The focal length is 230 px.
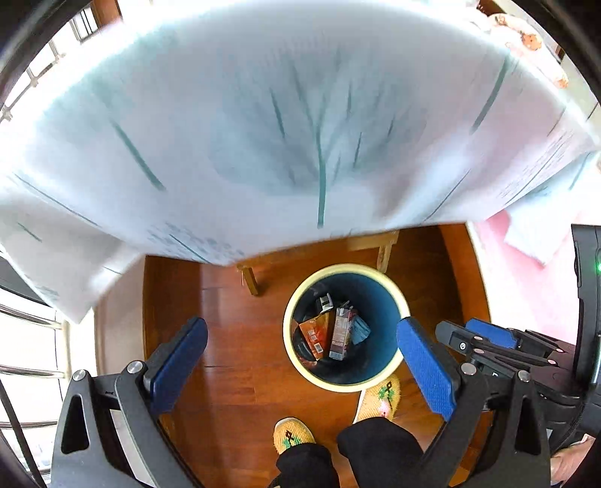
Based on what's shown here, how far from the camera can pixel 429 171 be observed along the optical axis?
0.388 ft

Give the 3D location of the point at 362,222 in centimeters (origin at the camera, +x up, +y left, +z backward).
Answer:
(2.4, -4.9, -17.3)

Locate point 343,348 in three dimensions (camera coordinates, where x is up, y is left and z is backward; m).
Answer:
(-0.235, -0.110, -0.533)

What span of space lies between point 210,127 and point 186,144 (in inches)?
0.52

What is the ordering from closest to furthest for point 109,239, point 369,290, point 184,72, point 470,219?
1. point 184,72
2. point 109,239
3. point 470,219
4. point 369,290

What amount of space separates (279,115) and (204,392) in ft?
2.341

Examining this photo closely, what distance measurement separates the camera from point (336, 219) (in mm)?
159

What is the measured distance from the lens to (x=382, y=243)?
0.555 meters

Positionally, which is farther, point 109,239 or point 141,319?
point 141,319

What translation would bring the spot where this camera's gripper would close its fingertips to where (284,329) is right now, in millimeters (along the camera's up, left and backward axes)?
(-94, 26, -249)

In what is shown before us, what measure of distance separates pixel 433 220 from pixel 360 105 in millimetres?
160

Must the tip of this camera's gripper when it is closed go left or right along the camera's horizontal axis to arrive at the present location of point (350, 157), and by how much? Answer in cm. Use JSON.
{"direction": "right", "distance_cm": 2.5}

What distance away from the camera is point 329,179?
0.384 ft

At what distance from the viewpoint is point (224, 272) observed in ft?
2.209

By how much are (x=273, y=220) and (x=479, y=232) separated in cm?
46.9

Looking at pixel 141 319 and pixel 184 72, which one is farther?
pixel 141 319

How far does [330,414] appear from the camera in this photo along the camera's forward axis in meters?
0.527

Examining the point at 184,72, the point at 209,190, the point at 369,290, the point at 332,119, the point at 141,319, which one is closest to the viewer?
the point at 184,72

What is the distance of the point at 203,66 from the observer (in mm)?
49

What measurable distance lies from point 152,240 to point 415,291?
0.691 m

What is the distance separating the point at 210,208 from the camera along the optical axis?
120 mm

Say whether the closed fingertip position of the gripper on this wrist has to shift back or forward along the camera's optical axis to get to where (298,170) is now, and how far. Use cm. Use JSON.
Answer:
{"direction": "back", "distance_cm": 2.4}

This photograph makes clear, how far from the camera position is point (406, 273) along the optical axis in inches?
25.97

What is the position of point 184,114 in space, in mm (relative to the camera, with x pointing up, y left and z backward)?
(50, 41, -64)

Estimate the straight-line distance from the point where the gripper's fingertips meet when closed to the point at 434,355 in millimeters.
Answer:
78
